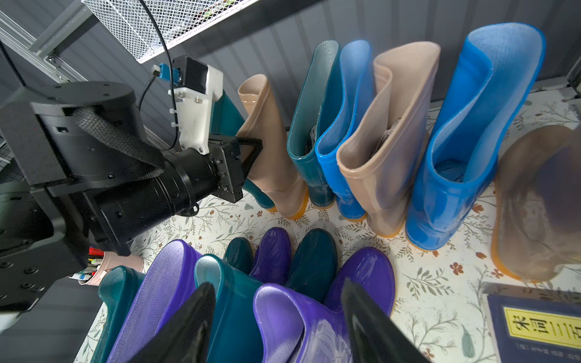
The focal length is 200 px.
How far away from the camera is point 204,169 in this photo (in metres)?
0.220

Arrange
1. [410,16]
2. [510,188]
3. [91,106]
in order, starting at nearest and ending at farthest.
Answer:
[91,106]
[510,188]
[410,16]

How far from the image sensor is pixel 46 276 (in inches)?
5.69

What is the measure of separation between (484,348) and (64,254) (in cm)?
47.3

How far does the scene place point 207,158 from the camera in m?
0.227

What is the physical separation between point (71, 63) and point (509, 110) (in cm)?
94.4

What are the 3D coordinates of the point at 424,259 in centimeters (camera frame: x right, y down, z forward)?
(24.2, 12.9, 34.5)

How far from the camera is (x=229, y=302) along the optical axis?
0.176 metres

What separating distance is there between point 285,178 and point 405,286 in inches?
10.45

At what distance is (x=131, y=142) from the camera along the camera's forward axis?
0.477 feet

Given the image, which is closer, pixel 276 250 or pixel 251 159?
pixel 251 159

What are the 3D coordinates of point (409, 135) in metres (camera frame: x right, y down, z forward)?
(0.124, -0.039, 0.197)

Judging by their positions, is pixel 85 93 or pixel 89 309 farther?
pixel 89 309

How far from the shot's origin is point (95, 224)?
166 mm

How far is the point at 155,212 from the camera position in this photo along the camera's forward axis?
183 millimetres

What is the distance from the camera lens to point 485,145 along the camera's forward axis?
147 millimetres

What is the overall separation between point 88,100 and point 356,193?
0.747ft

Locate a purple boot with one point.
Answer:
[292, 317]
